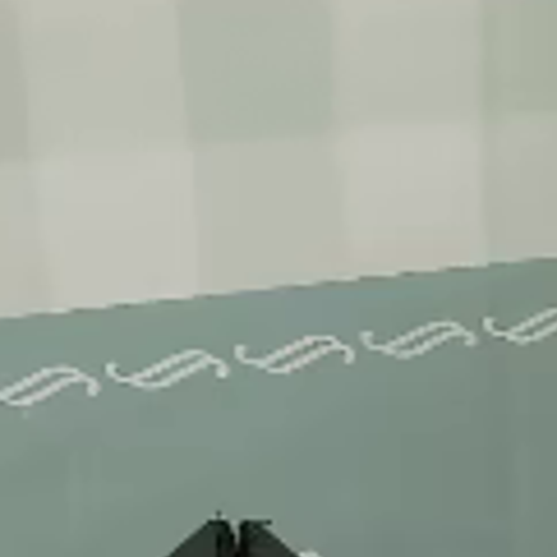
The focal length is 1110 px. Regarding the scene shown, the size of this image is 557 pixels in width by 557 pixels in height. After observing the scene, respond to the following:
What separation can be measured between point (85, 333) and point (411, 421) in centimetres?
9.5

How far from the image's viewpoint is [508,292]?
0.314 metres

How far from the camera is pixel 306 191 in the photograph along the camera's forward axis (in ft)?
0.984

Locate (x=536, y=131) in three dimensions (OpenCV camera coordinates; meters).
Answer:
(0.070, -0.040, 0.310)

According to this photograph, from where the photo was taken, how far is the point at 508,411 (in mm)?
318

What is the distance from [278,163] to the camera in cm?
29.7

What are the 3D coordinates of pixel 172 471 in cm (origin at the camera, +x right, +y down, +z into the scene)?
(-2.9, 5.3, 30.1)

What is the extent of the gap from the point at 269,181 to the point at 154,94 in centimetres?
3.8

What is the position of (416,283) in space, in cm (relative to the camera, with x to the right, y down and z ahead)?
(3.8, 0.1, 30.9)

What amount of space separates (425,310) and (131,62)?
10.4cm

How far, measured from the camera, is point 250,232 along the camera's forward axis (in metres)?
0.298

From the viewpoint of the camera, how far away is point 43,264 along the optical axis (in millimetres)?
288

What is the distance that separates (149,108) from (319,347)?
0.258ft

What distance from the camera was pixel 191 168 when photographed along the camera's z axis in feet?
0.960

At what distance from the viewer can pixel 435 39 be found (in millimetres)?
301

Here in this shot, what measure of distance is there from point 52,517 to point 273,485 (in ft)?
0.203

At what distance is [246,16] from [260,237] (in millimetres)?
56

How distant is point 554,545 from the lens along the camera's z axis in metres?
0.325
